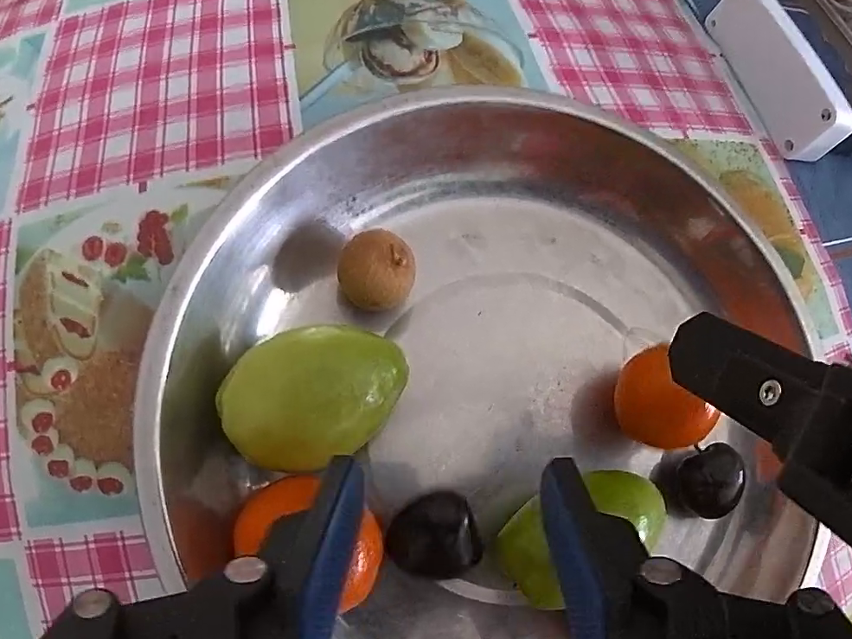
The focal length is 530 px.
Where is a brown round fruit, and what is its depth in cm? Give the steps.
Pixel: (377, 261)
Opposite edges: (376, 228), (376, 310)
Apparent size = 310 − 228 = 82 px
Real size ≈ 2.6 cm
Distance from the camera = focal length × real size / apparent size = 530 × 2.6 / 82 = 16.8 cm
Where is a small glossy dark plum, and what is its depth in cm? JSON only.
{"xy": [435, 542], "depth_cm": 14.3}
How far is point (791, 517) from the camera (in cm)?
16.1
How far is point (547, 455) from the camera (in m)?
0.17
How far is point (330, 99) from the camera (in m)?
0.20
